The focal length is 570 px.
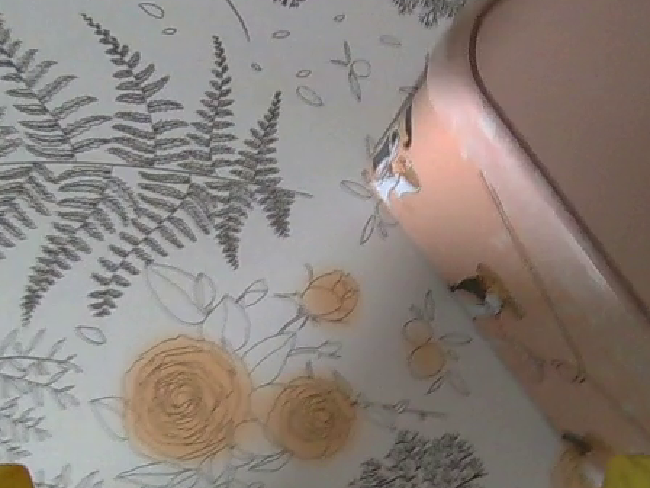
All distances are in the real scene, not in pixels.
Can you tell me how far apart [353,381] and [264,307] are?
3.8 cm

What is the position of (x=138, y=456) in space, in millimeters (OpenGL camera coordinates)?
(-59, -67, -172)

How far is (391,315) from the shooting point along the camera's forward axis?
191 millimetres

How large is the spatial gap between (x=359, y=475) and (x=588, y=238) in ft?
0.367

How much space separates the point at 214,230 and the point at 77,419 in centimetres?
7.4

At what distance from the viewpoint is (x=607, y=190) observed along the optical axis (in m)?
0.113

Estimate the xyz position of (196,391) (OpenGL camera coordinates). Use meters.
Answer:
(-0.041, -0.047, -0.178)

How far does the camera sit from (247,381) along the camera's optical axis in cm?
18.1

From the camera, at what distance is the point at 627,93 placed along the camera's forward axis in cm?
11.7

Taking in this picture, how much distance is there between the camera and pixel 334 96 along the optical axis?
199mm

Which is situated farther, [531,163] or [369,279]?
[369,279]

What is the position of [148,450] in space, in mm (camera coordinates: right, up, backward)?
(-56, -66, -173)

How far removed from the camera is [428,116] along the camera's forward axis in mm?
127

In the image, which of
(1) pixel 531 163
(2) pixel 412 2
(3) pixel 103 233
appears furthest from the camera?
(2) pixel 412 2

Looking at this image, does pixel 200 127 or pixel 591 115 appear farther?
pixel 200 127

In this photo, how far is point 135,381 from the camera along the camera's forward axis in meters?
0.176

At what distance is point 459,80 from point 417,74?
94 millimetres

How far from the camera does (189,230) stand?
0.607 feet

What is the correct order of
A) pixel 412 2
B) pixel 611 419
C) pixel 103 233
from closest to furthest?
pixel 611 419
pixel 103 233
pixel 412 2

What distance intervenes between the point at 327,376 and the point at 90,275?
83mm

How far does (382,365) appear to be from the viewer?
0.617 ft
